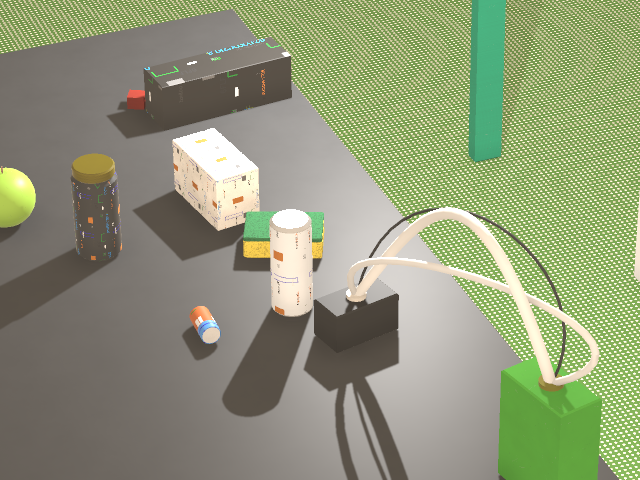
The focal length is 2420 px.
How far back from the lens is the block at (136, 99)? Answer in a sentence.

The distance between the lens and the block at (136, 99) is 3.54 meters.

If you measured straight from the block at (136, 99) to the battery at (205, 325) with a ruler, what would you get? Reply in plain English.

Straight-line distance, the block at (136, 99) to the battery at (205, 325): 0.61 meters.

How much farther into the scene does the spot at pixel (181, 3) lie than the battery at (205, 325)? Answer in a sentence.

The front-to-back separation from the battery at (205, 325) back to the spot at pixel (181, 3) is 2.78 meters.

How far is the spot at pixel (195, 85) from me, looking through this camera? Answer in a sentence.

The range from the camera to the spot at pixel (195, 85) is 3.48 meters.

